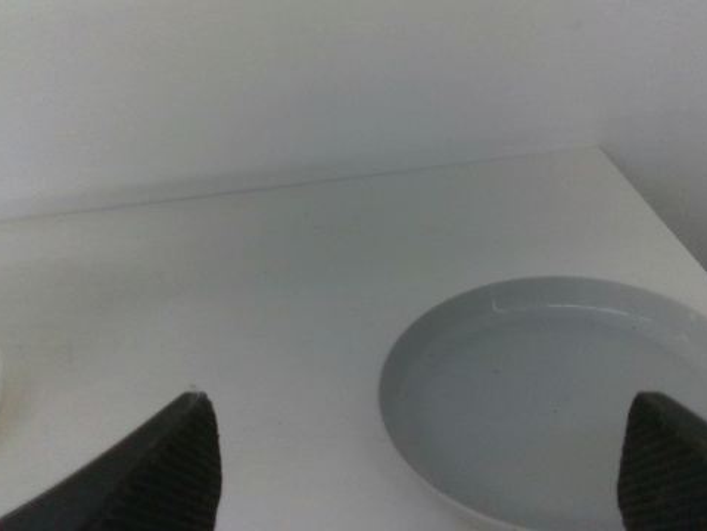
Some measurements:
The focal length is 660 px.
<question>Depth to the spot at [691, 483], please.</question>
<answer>0.09 meters</answer>
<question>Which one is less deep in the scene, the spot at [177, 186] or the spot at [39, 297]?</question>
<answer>the spot at [39, 297]</answer>
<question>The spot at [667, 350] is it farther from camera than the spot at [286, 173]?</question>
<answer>no</answer>
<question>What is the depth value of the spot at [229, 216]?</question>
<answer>0.60 meters</answer>
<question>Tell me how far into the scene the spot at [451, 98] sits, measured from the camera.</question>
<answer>0.59 meters</answer>
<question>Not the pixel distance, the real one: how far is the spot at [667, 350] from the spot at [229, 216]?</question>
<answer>0.38 meters</answer>
